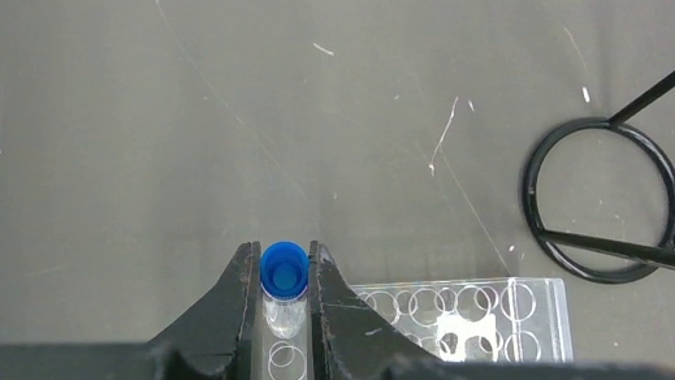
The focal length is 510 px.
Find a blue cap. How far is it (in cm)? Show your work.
Position in the image: (284, 263)
Edges: (284, 241), (284, 299)
Size in pixels = 299 − 241 = 58 px
Real size ≈ 1.4 cm
Depth = focal length × real size / size in pixels = 510 × 1.4 / 58 = 12.3 cm
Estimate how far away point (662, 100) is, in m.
0.260
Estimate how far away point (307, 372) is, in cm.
22.3
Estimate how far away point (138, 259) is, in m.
0.228
